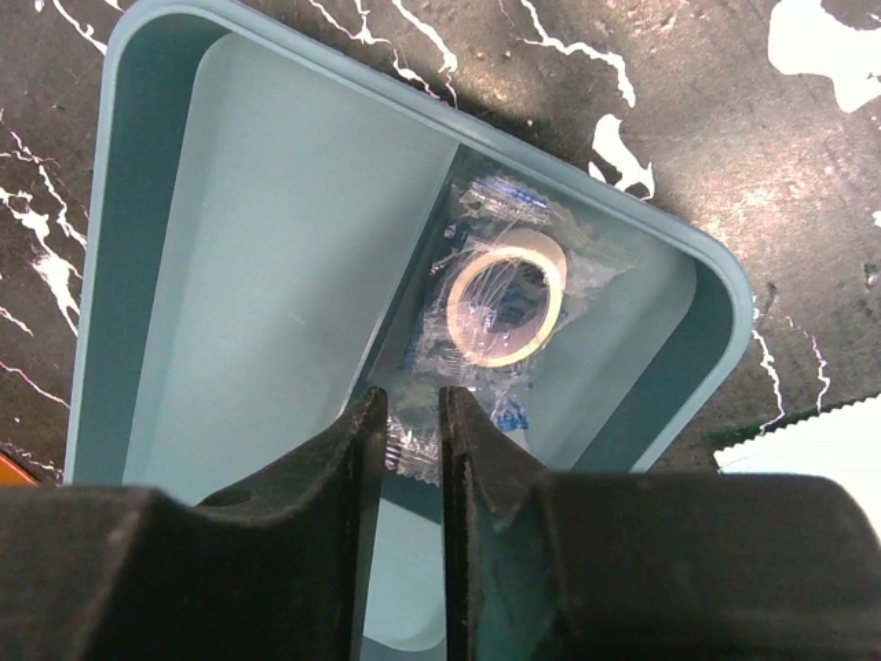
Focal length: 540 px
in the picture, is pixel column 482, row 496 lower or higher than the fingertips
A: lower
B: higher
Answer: A
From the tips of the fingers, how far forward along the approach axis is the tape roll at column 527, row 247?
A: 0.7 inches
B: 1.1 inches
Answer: A
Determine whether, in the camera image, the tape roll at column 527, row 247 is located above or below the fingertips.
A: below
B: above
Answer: B
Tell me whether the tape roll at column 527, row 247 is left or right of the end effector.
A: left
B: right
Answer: B
